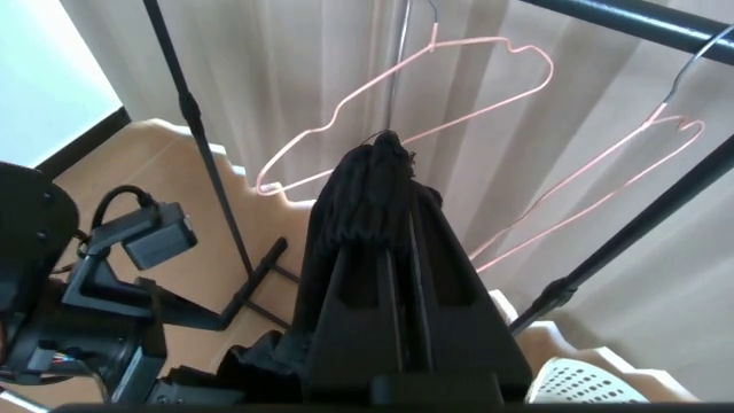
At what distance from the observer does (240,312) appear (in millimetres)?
1309

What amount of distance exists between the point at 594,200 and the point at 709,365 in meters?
0.737

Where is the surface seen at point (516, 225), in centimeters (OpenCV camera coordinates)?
(41.6, 5.5, 103.1)

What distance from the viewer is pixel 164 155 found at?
169.5cm

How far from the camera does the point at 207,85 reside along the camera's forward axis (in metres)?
1.292

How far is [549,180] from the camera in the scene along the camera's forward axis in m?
0.877

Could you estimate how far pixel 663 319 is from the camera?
41.57 inches

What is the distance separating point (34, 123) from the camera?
1391mm

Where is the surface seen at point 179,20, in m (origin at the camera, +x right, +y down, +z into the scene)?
(-0.566, -0.561, 1.111)

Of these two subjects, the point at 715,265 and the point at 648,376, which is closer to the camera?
the point at 715,265

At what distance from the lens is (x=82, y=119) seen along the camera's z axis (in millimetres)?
1548

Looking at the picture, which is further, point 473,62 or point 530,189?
point 530,189

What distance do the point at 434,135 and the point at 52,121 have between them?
1.503 m

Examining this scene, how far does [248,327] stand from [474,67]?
1081 millimetres

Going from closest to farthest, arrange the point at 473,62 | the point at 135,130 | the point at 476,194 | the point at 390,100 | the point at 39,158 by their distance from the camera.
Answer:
the point at 473,62
the point at 390,100
the point at 476,194
the point at 39,158
the point at 135,130

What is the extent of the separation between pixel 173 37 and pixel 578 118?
1196 mm

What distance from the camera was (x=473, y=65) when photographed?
2.557 ft

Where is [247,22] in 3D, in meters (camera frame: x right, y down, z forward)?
(-0.317, -0.486, 0.979)

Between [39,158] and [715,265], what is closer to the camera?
[715,265]

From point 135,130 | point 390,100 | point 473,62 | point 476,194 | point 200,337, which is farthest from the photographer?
point 135,130

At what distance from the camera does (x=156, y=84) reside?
148.3 cm

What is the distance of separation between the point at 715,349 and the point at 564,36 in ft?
3.385

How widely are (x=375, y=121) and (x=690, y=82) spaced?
0.637 metres
